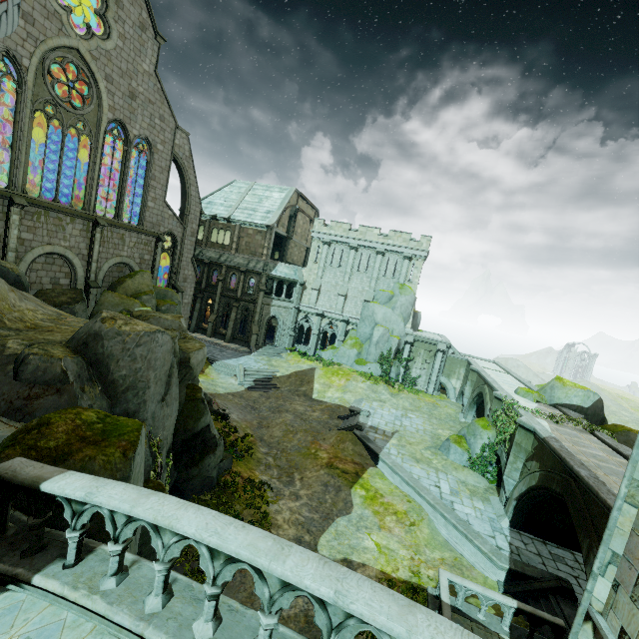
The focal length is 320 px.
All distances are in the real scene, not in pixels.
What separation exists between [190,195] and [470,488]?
32.5 metres

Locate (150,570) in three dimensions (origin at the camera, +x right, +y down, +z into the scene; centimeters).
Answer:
(-218, 323, 411)

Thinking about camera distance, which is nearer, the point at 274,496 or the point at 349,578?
the point at 349,578

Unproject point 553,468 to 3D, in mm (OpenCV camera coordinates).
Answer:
(9509, 6062, 12977)

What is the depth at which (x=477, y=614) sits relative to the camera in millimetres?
10430

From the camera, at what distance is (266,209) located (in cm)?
3944

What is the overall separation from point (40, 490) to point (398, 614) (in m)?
4.60

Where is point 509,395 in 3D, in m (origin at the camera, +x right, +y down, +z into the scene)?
(12.31, 4.94, 20.67)

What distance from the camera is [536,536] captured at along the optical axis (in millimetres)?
15125

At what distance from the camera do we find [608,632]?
533 cm

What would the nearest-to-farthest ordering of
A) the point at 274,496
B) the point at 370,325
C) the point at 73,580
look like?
the point at 73,580
the point at 274,496
the point at 370,325

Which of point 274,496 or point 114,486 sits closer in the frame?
point 114,486

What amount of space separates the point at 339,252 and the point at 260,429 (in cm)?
2347

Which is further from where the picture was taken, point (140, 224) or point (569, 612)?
point (140, 224)

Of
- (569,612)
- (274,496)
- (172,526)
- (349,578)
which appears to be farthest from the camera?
(274,496)

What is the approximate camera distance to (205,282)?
3928 centimetres

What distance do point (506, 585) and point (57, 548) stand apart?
15.9m

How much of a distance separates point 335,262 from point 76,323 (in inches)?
1146

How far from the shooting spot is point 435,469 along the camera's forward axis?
19.4 metres

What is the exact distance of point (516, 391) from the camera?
2281cm

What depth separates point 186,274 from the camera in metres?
32.6

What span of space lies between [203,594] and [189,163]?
108ft

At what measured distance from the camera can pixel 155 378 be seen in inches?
406
